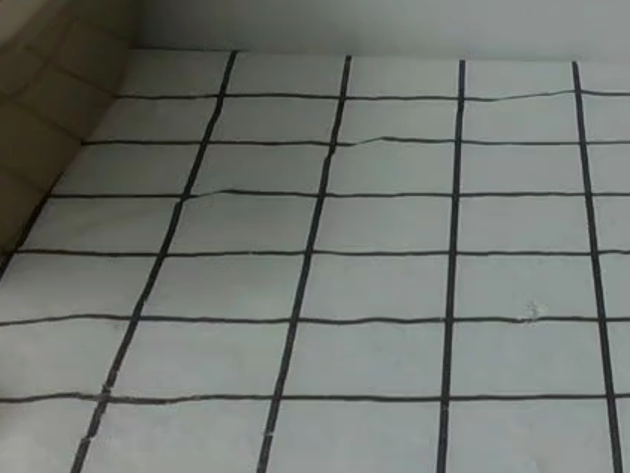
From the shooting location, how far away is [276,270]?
0.454 meters

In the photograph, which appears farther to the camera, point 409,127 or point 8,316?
point 409,127

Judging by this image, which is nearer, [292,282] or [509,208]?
[292,282]

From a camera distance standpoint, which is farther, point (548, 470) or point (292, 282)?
point (292, 282)

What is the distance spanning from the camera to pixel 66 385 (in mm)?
409

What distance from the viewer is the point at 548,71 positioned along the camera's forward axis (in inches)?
22.55

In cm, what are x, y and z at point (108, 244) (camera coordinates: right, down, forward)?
(-6.8, 0.3, 47.7)

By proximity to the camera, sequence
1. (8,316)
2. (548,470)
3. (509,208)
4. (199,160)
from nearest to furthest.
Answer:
(548,470), (8,316), (509,208), (199,160)

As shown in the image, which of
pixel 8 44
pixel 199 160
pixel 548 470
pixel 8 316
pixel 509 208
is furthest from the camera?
pixel 199 160

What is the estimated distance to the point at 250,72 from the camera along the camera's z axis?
23.13 inches

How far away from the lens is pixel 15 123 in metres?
0.453

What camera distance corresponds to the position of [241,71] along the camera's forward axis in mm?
588

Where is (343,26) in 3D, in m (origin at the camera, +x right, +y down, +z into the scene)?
(0.013, -0.089, 0.593)

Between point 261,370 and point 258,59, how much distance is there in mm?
220

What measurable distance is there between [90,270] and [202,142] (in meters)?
0.094

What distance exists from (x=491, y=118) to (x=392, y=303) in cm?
13.5

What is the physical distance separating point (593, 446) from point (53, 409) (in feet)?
0.499

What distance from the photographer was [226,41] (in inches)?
23.88

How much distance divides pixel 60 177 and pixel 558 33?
0.695 ft

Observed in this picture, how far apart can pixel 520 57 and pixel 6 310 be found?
0.249 metres

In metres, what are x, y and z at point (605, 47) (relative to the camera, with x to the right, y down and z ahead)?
(0.123, -0.082, 0.575)

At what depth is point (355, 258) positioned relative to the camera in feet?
1.503

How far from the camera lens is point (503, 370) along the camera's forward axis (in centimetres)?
39.8
